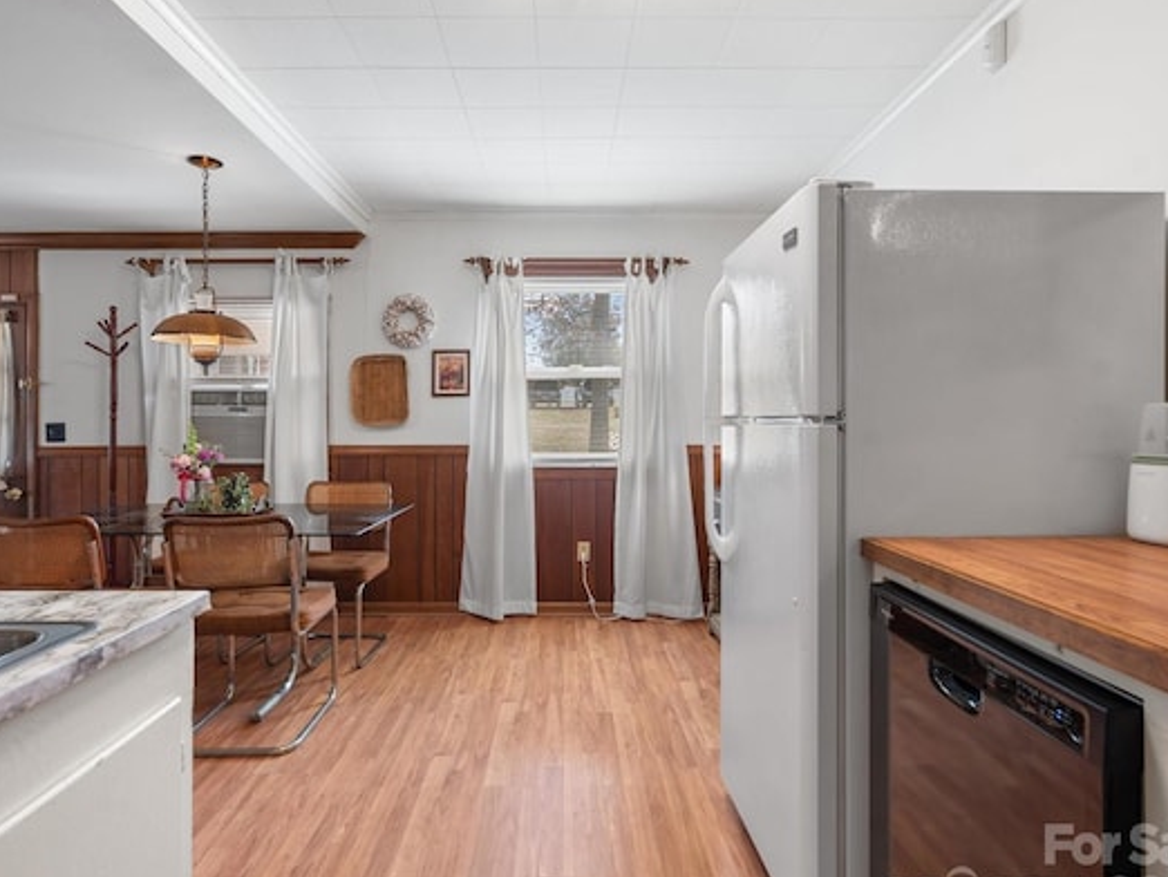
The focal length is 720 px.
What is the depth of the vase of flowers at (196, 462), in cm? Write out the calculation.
Edges: (192, 426), (192, 502)
Real size ≈ 34.8 cm
Size in the image = 502 − 426 = 76 px
Distance from the camera = focal length × real size ÷ size in the image = 720 × 34.8 ÷ 76 = 329.7 cm
